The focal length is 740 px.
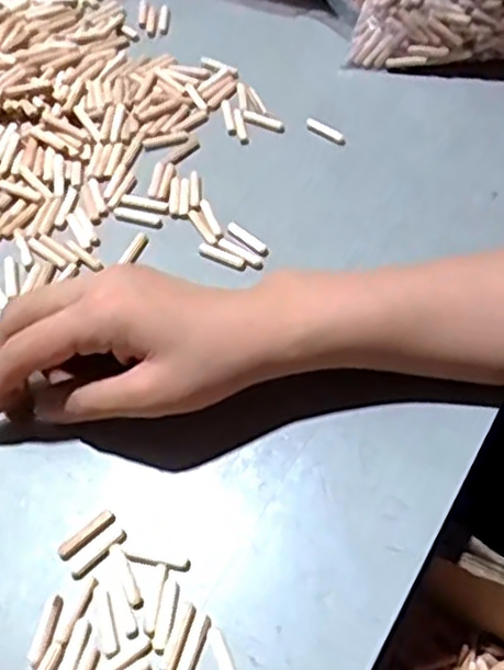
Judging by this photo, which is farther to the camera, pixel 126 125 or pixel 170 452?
pixel 126 125

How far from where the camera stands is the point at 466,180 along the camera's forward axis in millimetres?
461

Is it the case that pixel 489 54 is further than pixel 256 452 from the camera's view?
Yes

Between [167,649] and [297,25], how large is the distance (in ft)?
1.41

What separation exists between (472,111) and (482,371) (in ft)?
0.69

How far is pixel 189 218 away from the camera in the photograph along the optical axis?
452mm

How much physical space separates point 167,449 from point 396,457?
11.6 cm

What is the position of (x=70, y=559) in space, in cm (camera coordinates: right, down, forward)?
(-8.1, 10.3, 35.1)

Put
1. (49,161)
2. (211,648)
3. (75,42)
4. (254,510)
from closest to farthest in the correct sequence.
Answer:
(211,648)
(254,510)
(49,161)
(75,42)

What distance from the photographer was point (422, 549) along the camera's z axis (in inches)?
13.57

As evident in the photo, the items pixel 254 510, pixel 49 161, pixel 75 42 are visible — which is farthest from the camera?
pixel 75 42

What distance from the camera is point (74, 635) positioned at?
13.12 inches

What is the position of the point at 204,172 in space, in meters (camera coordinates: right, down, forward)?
(-0.029, -0.104, 0.474)

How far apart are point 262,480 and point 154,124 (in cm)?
25.4

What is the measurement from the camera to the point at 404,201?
1.534 ft

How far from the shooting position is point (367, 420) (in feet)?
1.24

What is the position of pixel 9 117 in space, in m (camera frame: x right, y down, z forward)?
(-0.150, -0.136, 0.479)

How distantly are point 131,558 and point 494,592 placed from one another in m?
0.19

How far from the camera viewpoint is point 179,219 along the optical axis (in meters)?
0.45

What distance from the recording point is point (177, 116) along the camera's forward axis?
49.3 centimetres

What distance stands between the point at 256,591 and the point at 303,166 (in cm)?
27.1

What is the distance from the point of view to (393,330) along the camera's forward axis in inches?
13.89

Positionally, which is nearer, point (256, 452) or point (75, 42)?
point (256, 452)
